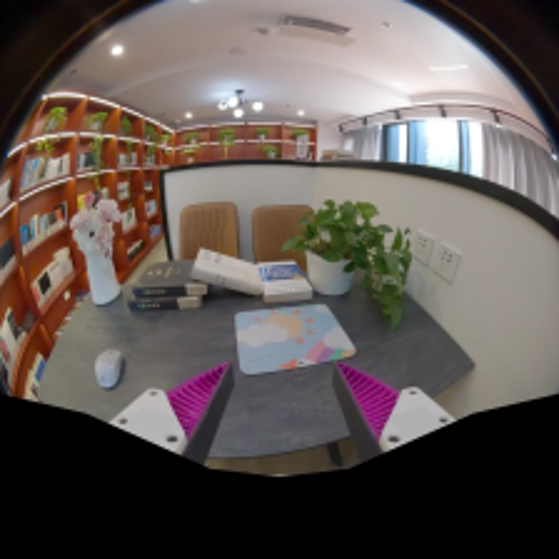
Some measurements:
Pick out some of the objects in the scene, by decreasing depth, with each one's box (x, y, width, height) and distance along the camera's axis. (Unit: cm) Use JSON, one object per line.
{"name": "green potted plant", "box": [262, 145, 18, 15], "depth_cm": 406.2}
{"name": "green potted plant", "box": [257, 127, 13, 15], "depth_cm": 387.4}
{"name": "green potted plant", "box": [217, 127, 18, 33], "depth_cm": 375.1}
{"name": "gray curtain", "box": [342, 125, 40, 35], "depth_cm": 323.4}
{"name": "ceiling light fixture", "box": [217, 90, 48, 27], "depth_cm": 195.8}
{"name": "brown chair", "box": [180, 202, 60, 58], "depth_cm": 140.6}
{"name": "brown chair", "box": [252, 205, 60, 65], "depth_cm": 121.9}
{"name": "white flower vase", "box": [307, 252, 47, 42], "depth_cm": 61.9}
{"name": "book", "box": [132, 260, 75, 39], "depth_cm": 59.4}
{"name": "book", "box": [192, 250, 70, 44], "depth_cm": 59.2}
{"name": "white wall socket", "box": [412, 230, 22, 35], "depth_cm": 56.9}
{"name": "white flower vase", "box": [85, 250, 35, 54], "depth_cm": 54.6}
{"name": "book", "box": [127, 294, 75, 18], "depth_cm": 54.0}
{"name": "green potted plant", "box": [282, 200, 130, 127], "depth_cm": 50.3}
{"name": "white wall socket", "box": [432, 242, 30, 40], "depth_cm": 48.1}
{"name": "white computer mouse", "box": [95, 349, 30, 40], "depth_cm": 31.7}

